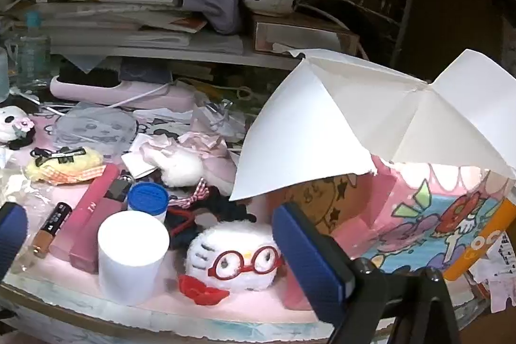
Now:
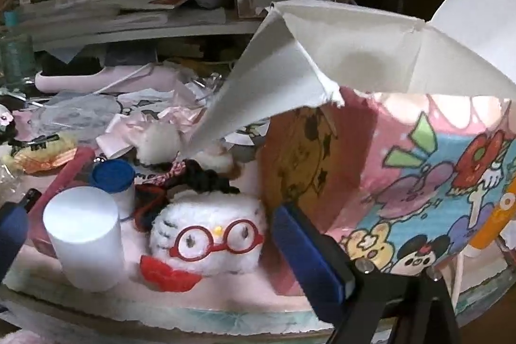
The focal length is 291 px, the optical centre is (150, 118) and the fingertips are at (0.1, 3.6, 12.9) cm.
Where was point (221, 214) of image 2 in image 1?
[251, 241]
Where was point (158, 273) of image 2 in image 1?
[196, 290]
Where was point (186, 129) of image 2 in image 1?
[206, 155]
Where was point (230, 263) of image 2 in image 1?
[252, 282]
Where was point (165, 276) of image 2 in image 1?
[201, 293]
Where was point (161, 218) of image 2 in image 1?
[199, 242]
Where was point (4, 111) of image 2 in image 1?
[24, 116]
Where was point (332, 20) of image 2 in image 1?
[348, 74]
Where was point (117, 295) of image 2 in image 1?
[150, 308]
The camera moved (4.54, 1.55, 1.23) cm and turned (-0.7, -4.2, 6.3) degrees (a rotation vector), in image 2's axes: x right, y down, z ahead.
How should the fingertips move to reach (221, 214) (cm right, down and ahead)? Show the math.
In image 1: (251, 241)
Lens distortion: too large to triangulate
Depth: about 14.9 cm
Right of the camera: about 3.8 cm
Down from the camera: about 5.2 cm
From the fingertips = (right, down, depth) - fingertips = (3.8, 5.2, 14.9) - (0.1, 3.6, 12.9) = (3.7, 1.6, 2.0) cm
If I closed now, would that point be between the fingertips? no
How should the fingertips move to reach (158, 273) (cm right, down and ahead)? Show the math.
In image 1: (196, 290)
Lens distortion: too large to triangulate
Depth: about 13.8 cm
Right of the camera: about 0.4 cm
Down from the camera: about 8.2 cm
From the fingertips = (right, down, depth) - fingertips = (0.4, 8.2, 13.8) - (0.1, 3.6, 12.9) = (0.3, 4.6, 0.9) cm
If I closed now, would that point be between the fingertips? no
